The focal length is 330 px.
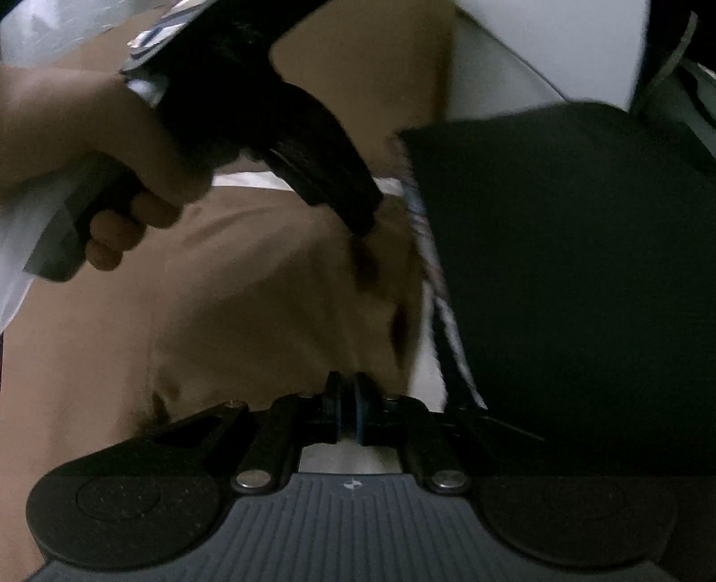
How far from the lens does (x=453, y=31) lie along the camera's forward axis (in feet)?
0.58

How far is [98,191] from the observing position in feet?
0.34

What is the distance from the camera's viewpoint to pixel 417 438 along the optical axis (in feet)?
0.24

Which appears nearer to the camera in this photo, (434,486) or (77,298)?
(434,486)

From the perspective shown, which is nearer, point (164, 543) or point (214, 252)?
point (164, 543)

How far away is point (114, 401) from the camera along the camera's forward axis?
131 millimetres

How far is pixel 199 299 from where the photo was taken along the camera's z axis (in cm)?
18.1

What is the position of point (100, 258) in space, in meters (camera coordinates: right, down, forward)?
(-0.115, -0.021, 0.118)

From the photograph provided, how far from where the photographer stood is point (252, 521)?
0.04 meters

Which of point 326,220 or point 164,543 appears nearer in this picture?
point 164,543

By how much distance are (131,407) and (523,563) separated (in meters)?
0.17

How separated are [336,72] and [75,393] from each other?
288 millimetres

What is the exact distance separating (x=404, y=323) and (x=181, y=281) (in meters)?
0.14

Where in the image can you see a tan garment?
(250, 286)

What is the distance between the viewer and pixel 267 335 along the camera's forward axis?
0.551 feet

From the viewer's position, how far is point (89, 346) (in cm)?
15.1

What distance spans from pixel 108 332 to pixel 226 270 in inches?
3.38

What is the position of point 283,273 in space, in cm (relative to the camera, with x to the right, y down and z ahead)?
(-4.2, -1.8, 19.2)
